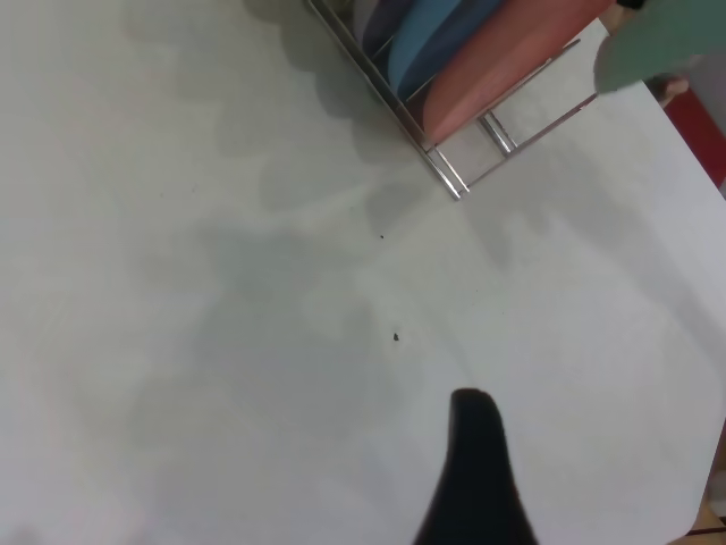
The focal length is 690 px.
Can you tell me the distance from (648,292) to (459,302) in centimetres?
23.9

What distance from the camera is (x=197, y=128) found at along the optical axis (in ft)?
1.230

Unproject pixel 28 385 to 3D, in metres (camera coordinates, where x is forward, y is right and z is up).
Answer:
(0.279, -0.136, -0.042)

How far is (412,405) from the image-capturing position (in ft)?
1.304

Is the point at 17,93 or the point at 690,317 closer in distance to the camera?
the point at 17,93

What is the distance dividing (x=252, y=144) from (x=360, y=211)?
77 millimetres

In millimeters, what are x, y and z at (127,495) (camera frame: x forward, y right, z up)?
(287, -99, -88)

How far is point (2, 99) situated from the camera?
1.031 feet

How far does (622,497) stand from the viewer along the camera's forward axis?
1.598 feet

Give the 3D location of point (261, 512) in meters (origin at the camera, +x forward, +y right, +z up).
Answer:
(0.320, -0.050, -0.106)

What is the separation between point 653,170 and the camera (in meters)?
0.700

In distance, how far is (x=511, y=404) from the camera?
44.9 centimetres

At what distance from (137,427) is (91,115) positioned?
0.152 metres

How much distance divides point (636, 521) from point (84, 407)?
0.381 metres

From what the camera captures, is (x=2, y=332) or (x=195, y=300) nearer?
(x=2, y=332)

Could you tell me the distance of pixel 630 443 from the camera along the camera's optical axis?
51.5 centimetres

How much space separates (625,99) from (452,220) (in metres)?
0.348

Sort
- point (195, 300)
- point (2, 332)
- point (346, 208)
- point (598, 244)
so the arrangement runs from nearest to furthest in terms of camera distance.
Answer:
point (2, 332) < point (195, 300) < point (346, 208) < point (598, 244)

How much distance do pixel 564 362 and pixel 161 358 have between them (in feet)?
0.978

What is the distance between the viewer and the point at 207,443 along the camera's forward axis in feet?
1.035

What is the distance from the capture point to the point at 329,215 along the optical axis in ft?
1.350

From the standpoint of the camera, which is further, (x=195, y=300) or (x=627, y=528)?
(x=627, y=528)

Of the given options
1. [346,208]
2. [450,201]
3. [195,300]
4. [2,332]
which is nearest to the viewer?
[2,332]
